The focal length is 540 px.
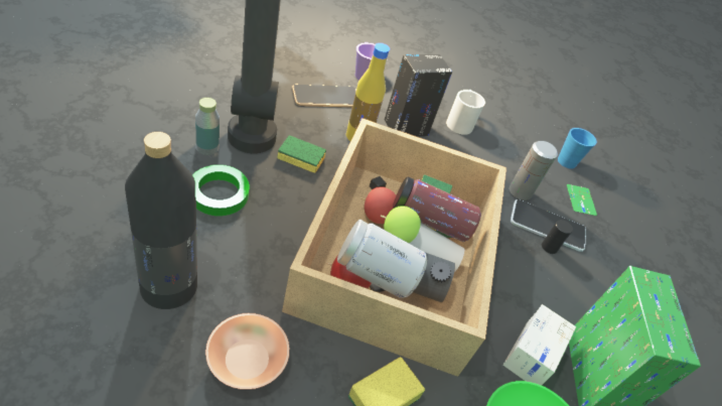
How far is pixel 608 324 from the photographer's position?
84.8 cm

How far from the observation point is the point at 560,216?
1.185m

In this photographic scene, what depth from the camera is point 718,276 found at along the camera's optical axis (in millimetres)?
1156

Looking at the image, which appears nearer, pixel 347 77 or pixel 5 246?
pixel 5 246

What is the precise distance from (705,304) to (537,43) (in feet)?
3.163

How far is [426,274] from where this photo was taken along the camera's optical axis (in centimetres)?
90.0

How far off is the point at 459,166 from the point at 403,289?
1.153 ft

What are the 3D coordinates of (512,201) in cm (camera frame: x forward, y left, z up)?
(118.4, -32.9, 0.3)

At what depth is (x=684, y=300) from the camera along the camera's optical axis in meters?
1.088

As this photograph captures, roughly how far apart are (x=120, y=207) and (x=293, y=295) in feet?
1.210

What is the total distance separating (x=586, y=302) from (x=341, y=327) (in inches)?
19.08

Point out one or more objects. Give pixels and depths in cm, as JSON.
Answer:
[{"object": "cylinder", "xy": [557, 237], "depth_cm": 106.7}, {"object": "card", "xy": [581, 199], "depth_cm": 123.6}, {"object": "phone", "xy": [323, 96], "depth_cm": 129.4}]

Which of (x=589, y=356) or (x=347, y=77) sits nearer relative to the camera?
(x=589, y=356)

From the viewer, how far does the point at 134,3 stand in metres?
1.416

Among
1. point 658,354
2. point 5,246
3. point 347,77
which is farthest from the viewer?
point 347,77

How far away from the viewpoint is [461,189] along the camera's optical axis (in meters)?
1.119

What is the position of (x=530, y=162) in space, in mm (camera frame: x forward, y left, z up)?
(1126, -351, 84)

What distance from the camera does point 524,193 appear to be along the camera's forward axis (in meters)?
1.175
